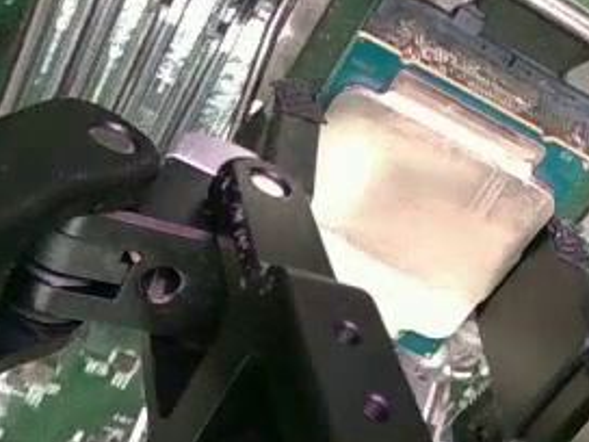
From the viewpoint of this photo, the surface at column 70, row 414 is 21.5 cm away.
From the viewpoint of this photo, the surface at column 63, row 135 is 10.1 cm away.
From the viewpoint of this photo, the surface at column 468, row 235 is 14.5 cm away.
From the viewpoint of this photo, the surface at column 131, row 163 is 10.3 cm away.
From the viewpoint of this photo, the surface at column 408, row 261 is 14.9 cm away.
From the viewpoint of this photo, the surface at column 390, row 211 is 14.4 cm away.
